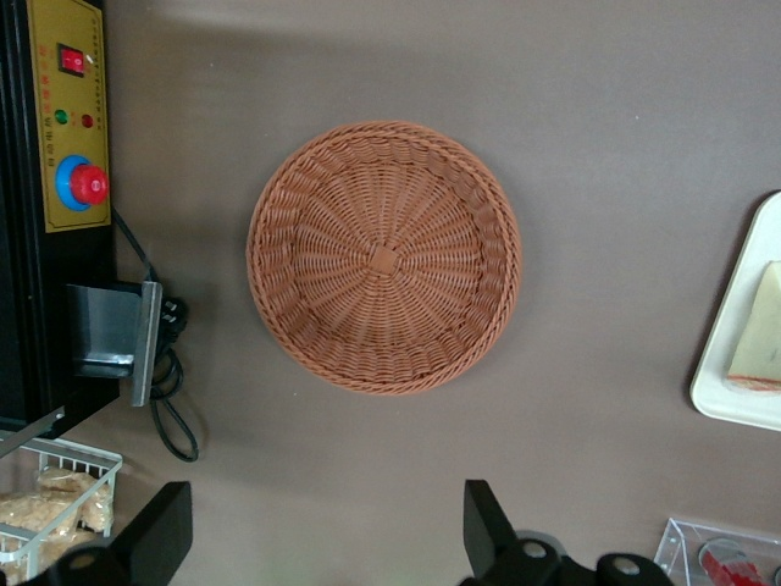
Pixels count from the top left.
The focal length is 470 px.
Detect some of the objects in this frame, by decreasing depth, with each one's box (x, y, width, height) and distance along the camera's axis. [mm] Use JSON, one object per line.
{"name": "bread in plastic bag", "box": [38, 468, 75, 64], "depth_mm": 638}
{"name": "bread in plastic bag", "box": [0, 491, 78, 44], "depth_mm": 603}
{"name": "clear plastic container", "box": [654, 519, 127, 67], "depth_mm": 601}
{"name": "white rectangular plate", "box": [691, 192, 90, 239], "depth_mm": 549}
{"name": "round wicker basket", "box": [247, 121, 274, 273], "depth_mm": 535}
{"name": "white wire basket", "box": [0, 438, 122, 142], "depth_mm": 517}

